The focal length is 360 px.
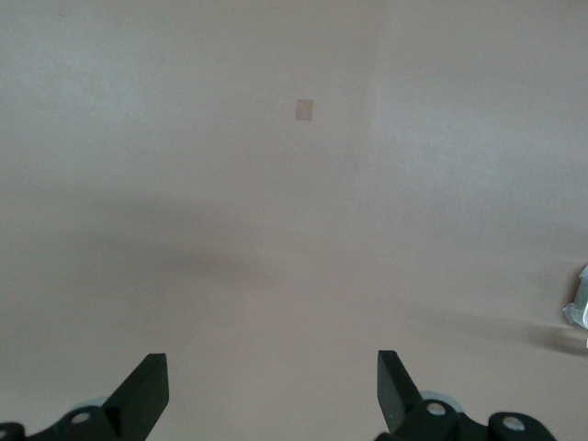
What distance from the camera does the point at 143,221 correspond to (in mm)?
553

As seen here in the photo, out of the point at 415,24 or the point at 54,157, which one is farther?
the point at 54,157

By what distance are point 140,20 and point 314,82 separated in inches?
10.53

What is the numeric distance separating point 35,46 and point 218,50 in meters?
0.27

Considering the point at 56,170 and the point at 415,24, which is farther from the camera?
the point at 56,170

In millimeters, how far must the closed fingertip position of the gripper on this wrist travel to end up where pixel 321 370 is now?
459

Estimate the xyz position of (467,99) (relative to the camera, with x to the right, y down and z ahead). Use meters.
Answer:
(0.249, -0.183, 0.517)

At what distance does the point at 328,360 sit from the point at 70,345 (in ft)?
1.41

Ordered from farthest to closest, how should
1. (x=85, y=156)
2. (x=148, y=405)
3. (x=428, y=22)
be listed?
(x=85, y=156)
(x=428, y=22)
(x=148, y=405)

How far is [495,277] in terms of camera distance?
555 millimetres

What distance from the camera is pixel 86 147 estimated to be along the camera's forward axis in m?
0.54

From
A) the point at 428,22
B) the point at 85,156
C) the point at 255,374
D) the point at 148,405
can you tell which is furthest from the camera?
the point at 255,374

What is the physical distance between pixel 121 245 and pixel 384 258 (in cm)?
41.3

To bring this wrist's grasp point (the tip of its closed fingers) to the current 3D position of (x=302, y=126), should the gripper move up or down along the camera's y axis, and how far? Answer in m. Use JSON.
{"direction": "up", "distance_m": 0.208}

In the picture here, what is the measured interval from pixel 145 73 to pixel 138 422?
52.0cm

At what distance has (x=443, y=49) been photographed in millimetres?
507

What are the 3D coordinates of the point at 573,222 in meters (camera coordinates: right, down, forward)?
(0.424, -0.003, 0.540)

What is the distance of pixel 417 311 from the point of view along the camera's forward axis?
56.6cm

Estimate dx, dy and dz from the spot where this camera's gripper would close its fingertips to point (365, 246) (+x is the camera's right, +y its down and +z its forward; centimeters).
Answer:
(11.6, -2.8, 38.8)

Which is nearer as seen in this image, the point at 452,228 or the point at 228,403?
the point at 452,228

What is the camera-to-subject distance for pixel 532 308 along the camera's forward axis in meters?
0.56

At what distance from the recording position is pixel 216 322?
1.885ft

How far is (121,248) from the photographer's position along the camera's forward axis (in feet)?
1.83

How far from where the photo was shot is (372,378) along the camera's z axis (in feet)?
1.92

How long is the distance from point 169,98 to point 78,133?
0.15 metres

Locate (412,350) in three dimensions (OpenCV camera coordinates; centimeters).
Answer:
(18.9, 20.5, 57.6)

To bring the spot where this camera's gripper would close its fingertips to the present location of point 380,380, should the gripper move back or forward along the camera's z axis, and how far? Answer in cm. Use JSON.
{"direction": "back", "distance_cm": 1.9}
